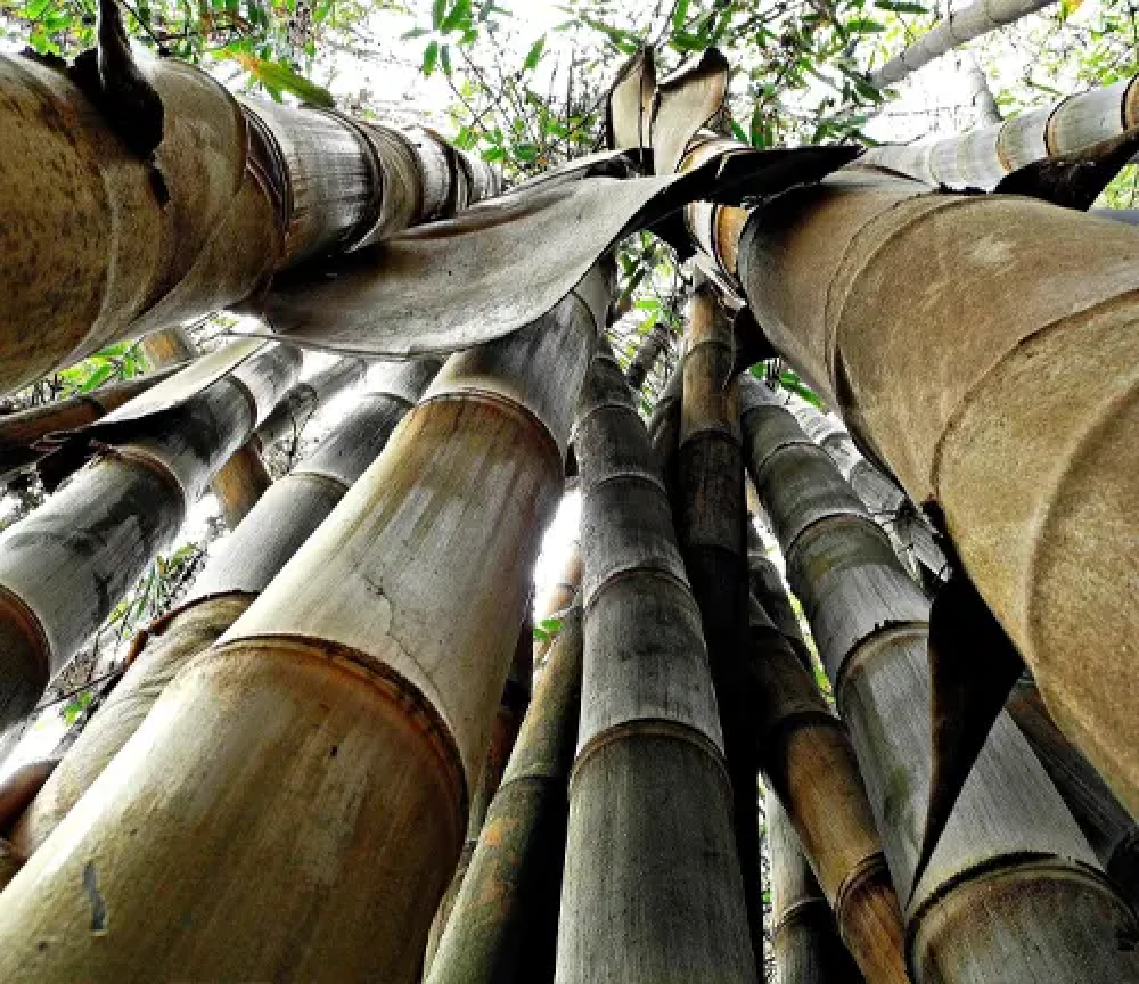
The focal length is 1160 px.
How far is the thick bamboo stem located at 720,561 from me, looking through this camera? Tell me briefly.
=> Roughly 2.42 m.
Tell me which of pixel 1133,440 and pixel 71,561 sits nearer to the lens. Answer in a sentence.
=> Pixel 1133,440 is in front.
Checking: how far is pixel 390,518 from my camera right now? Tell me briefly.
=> Roughly 1.42 m.
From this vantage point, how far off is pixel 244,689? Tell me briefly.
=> 1.22 m or so.
